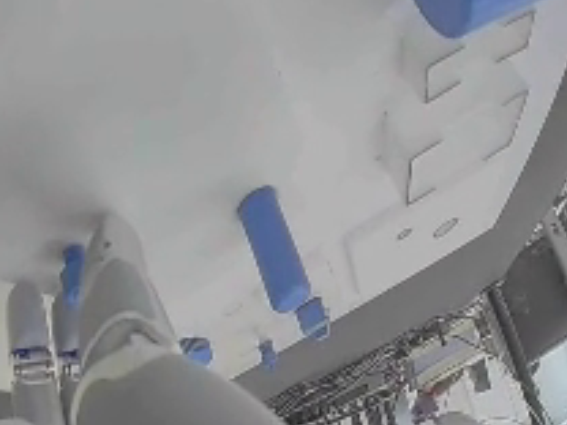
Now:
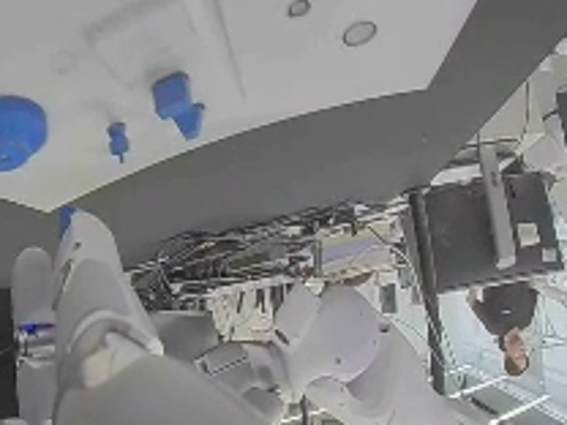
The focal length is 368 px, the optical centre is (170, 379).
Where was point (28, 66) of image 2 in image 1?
[206, 319]
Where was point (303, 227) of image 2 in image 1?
[397, 352]
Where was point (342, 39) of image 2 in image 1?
[433, 235]
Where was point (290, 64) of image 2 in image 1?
[394, 262]
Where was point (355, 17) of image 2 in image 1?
[443, 220]
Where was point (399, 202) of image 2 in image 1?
[478, 301]
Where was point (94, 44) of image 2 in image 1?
[258, 298]
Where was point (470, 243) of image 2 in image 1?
[548, 299]
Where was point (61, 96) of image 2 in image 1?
[224, 331]
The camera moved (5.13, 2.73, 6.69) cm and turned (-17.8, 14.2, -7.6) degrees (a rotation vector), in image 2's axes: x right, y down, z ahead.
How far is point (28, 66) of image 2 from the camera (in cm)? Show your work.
In image 1: (206, 319)
Lens distortion: too large to triangulate
Depth by eye ≈ 16.6 cm
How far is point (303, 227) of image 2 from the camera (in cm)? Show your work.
In image 1: (397, 352)
Lens distortion: too large to triangulate
Depth by eye ≈ 68.1 cm
